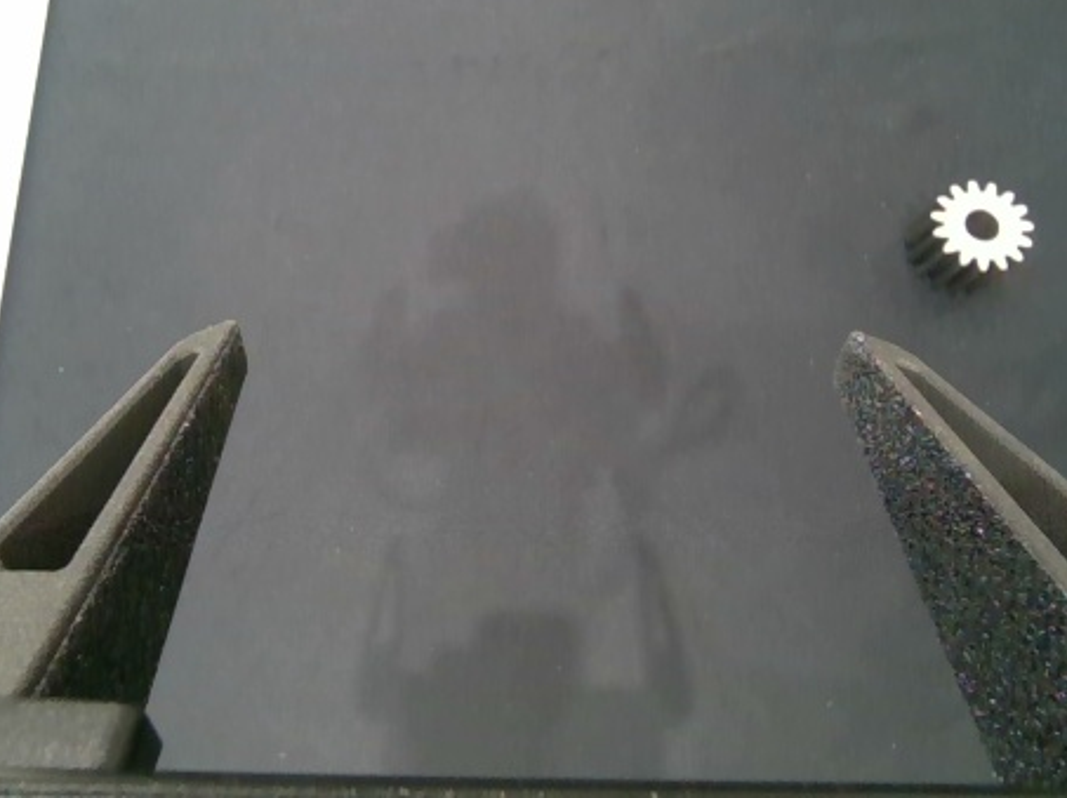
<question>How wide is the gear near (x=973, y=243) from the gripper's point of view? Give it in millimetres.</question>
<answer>Approx. 38 millimetres</answer>
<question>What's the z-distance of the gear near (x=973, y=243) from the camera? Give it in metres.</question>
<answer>Approx. 0.33 metres</answer>
